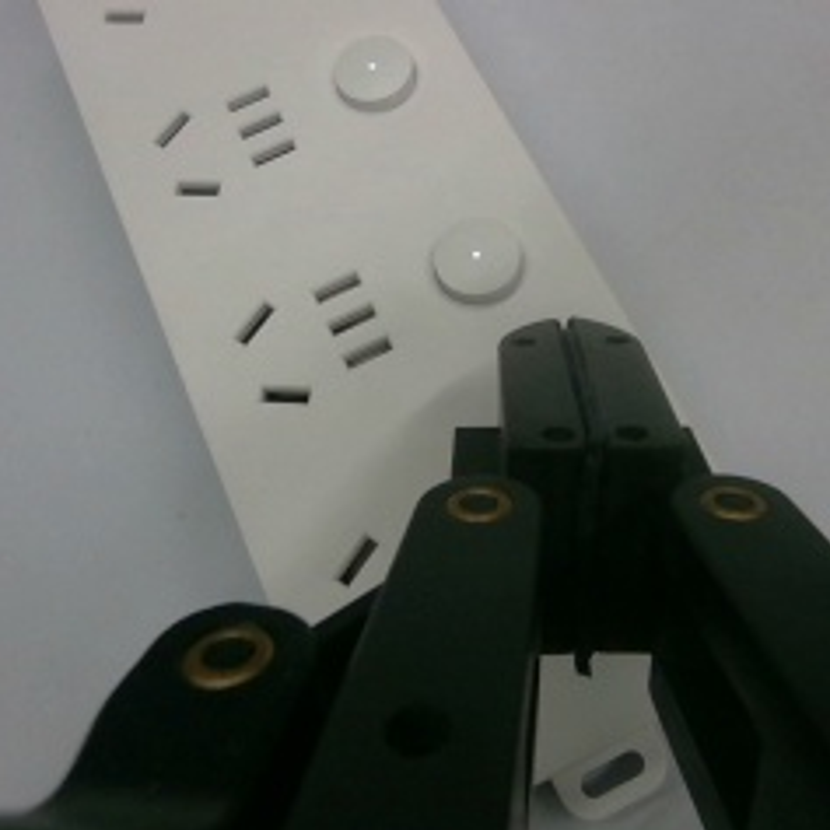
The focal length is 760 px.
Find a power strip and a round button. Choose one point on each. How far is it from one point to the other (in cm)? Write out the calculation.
Power strip: at (355, 239), depth ≈ 12.9 cm
Round button: at (372, 68), depth ≈ 13.7 cm
Gap across the image ≈ 3.3 cm
Depth gap = 13.7 - 12.9 = 0.8 cm
Straight-line distance = √(gap across the image² + depth gap²) = √(3.3² + 0.8²) = 3.4 cm
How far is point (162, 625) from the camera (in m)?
0.140
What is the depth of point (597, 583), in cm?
8.5
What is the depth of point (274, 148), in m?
0.135
